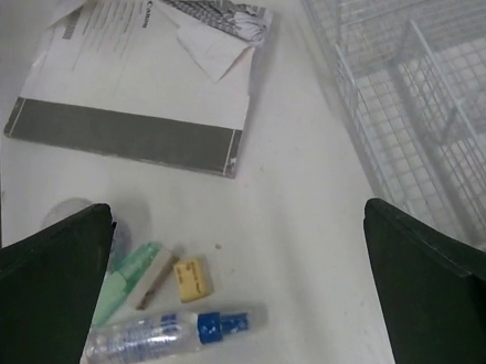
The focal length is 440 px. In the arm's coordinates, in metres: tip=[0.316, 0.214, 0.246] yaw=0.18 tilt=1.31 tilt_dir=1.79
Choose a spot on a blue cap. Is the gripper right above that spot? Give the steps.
Blue cap: pixel (214, 325)
Going straight down, the gripper lands at: (289, 294)
Offset right in the image ≈ -0.056 m
Offset up in the image ≈ -0.023 m
Image right, in the arm's axes = (cos(yaw), sin(yaw)) = (cos(0.18), sin(0.18)) = (0.984, 0.179)
Image up, in the arm's axes = (-sin(yaw), cos(yaw)) = (-0.179, 0.984)
Move = offset right · image right + offset up · image up = -0.056 · (0.984, 0.179) + (-0.023) · (-0.179, 0.984) = (-0.051, -0.033) m
Goal = tip + move = (0.316, 0.214) + (-0.051, -0.033) = (0.265, 0.181) m
Distance to move = √((-0.051)² + (-0.033)²) = 0.061 m
Lined up (within 0.02 m)? 0.061 ≥ 0.02, so no
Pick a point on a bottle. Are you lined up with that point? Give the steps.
Bottle: pixel (176, 333)
Going straight down, the gripper lands at: (289, 294)
Offset right in the image ≈ -0.086 m
Offset up in the image ≈ -0.029 m
Image right, in the arm's axes = (cos(yaw), sin(yaw)) = (cos(0.18), sin(0.18)) = (0.984, 0.179)
Image up, in the arm's axes = (-sin(yaw), cos(yaw)) = (-0.179, 0.984)
Move = offset right · image right + offset up · image up = -0.086 · (0.984, 0.179) + (-0.029) · (-0.179, 0.984) = (-0.079, -0.044) m
Goal = tip + move = (0.316, 0.214) + (-0.079, -0.044) = (0.237, 0.170) m
Distance to move = √((-0.079)² + (-0.044)²) = 0.090 m
Lined up (within 0.02 m)? 0.090 ≥ 0.02, so no
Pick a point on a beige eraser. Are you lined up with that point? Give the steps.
Beige eraser: pixel (192, 285)
Going straight down, the gripper lands at: (289, 294)
Offset right in the image ≈ -0.078 m
Offset up in the image ≈ 0.009 m
Image right, in the arm's axes = (cos(yaw), sin(yaw)) = (cos(0.18), sin(0.18)) = (0.984, 0.179)
Image up, in the arm's axes = (-sin(yaw), cos(yaw)) = (-0.179, 0.984)
Move = offset right · image right + offset up · image up = -0.078 · (0.984, 0.179) + 0.009 · (-0.179, 0.984) = (-0.078, -0.005) m
Goal = tip + move = (0.316, 0.214) + (-0.078, -0.005) = (0.238, 0.209) m
Distance to move = √((-0.078)² + (-0.005)²) = 0.078 m
Lined up (within 0.02 m)? 0.078 ≥ 0.02, so no
